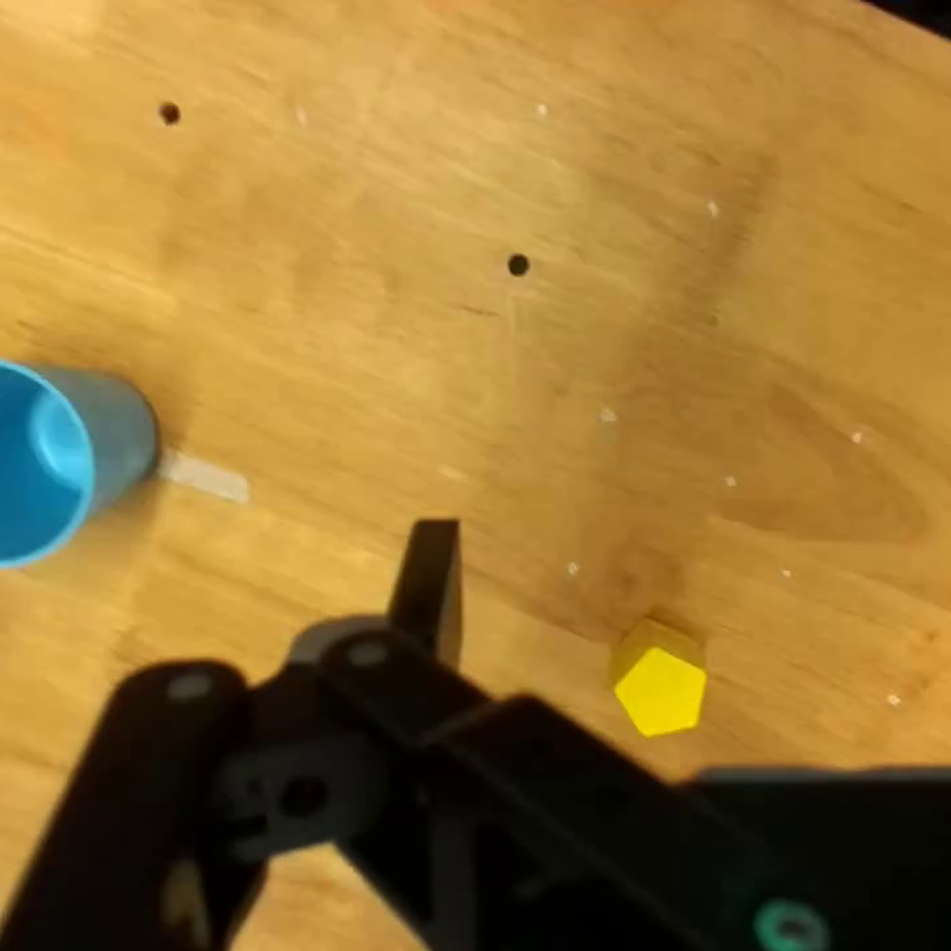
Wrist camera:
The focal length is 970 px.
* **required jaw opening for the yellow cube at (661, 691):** 39 mm.
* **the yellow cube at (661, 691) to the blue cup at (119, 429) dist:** 247 mm.
